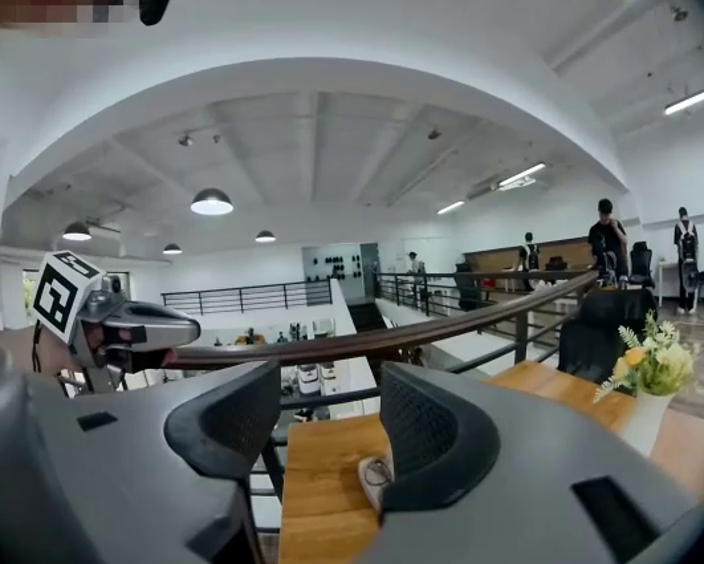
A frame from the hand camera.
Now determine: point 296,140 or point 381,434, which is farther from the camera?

point 296,140

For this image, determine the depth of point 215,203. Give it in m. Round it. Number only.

1.9

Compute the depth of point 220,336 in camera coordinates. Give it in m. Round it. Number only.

5.8

